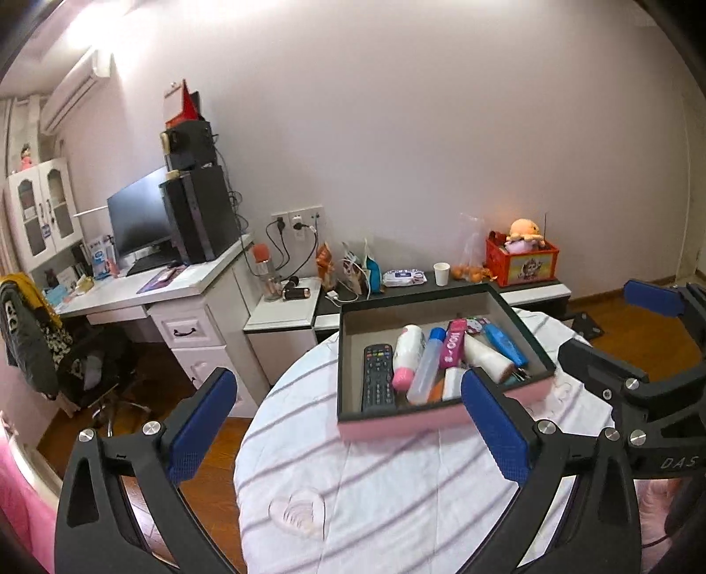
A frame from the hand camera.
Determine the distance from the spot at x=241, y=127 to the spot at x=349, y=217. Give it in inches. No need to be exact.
Roughly 26 inches

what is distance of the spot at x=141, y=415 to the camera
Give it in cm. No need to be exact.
Roughly 116 centimetres

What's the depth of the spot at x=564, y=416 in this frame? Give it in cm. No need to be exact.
Roughly 24 centimetres

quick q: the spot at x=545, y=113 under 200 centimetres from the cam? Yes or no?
Yes

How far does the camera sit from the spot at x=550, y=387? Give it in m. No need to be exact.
Roughly 0.27 metres

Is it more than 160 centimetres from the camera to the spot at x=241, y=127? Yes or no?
No

